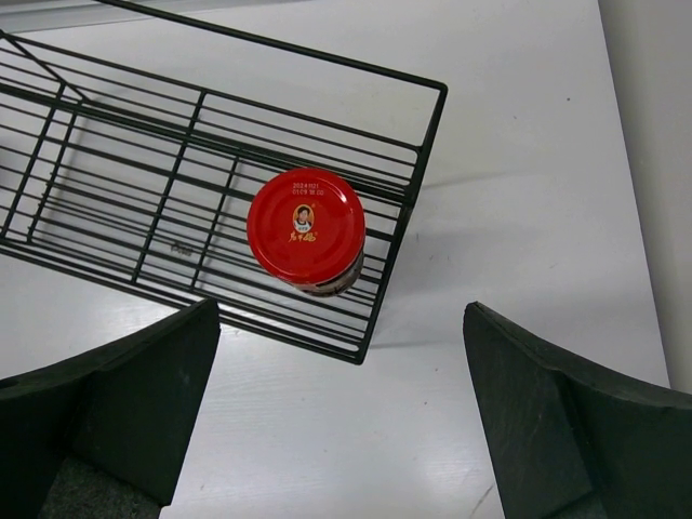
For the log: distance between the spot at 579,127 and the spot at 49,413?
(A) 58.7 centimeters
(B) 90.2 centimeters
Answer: A
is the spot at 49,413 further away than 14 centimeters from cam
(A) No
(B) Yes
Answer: A
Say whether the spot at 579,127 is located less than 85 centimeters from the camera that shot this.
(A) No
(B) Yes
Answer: B
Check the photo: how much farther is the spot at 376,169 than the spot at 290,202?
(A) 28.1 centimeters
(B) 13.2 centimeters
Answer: A
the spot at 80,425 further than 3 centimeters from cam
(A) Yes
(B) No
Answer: A
